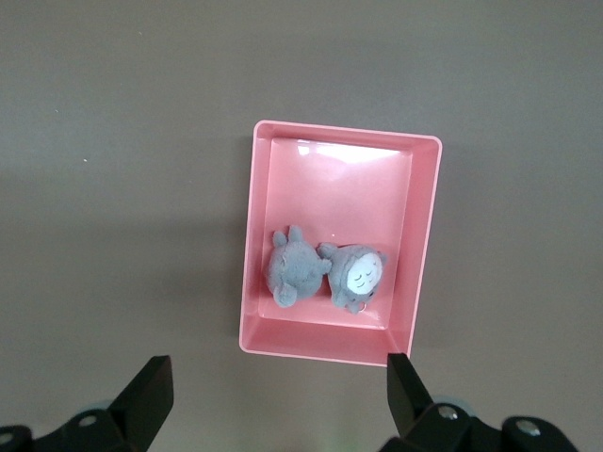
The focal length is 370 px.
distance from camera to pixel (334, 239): 23.1 in
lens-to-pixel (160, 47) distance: 21.5 in
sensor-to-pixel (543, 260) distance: 22.7 in
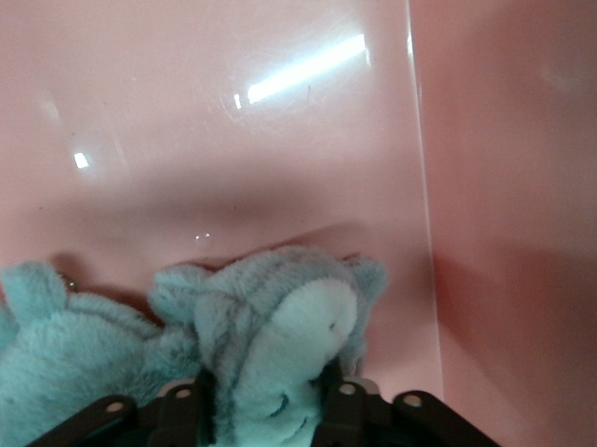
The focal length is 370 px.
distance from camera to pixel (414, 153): 6.7 in
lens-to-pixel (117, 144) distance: 6.7 in
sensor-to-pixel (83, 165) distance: 6.8 in
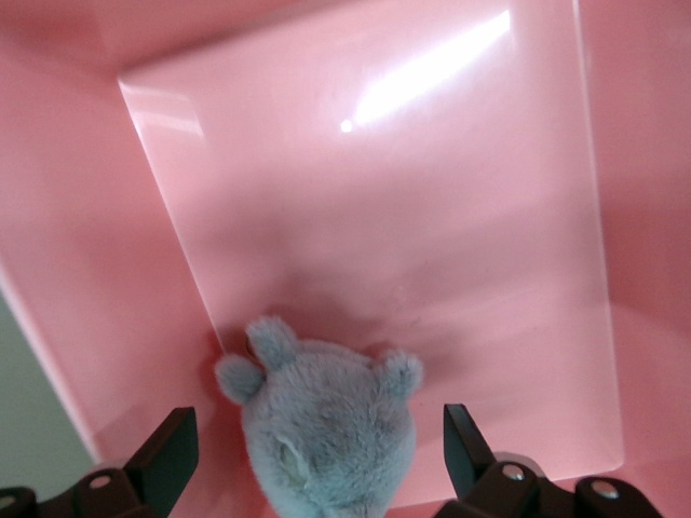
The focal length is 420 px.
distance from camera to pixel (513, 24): 7.5 in
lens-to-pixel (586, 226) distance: 8.5 in
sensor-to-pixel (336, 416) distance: 7.6 in
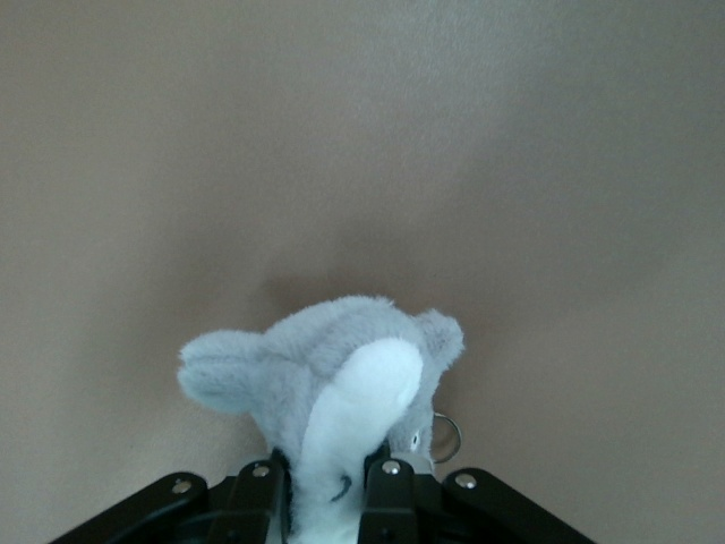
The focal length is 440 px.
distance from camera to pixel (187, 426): 8.6 in
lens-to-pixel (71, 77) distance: 7.7 in
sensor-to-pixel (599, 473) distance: 8.2 in
